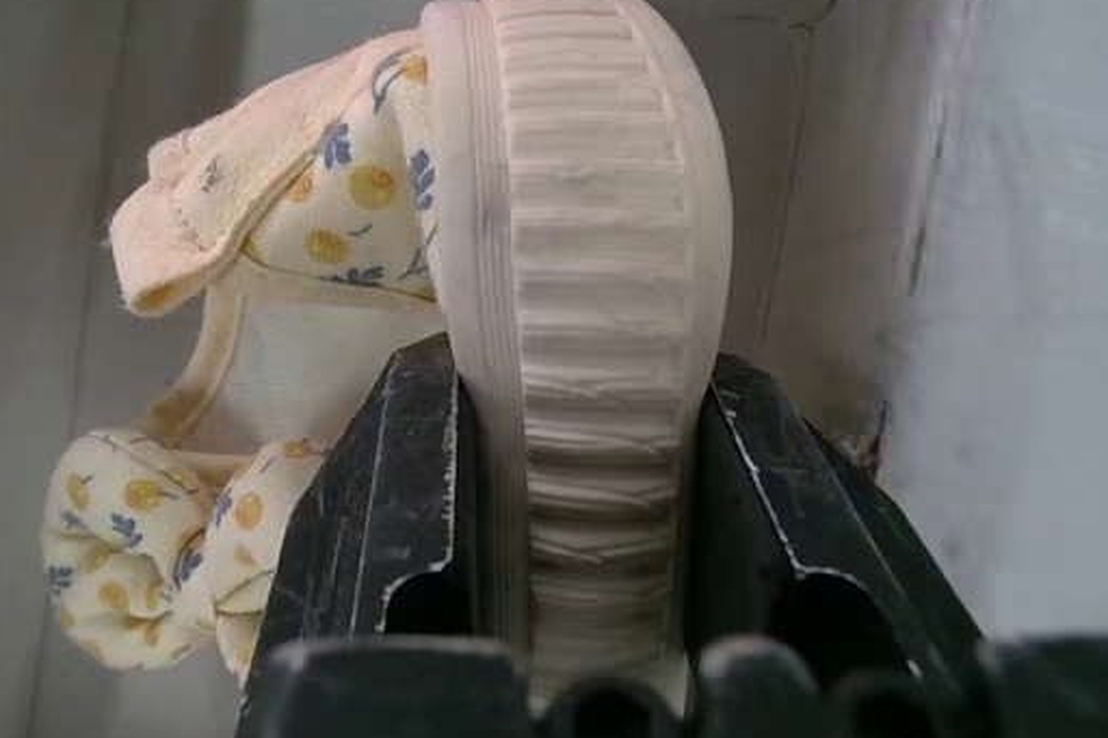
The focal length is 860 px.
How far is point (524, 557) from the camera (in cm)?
7.8
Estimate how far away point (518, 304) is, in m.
0.074
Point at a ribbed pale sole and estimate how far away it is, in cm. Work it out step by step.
Location: (585, 202)
Opposite edges: (452, 345), (718, 333)
Size in the image = √((718 - 452)² + (345 - 333)²) = 266 px
Physical size ≈ 2.3 cm
Depth = focal length × physical size / size in the image = 860 × 2.3 / 266 = 7.4 cm
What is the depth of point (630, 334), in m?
0.073
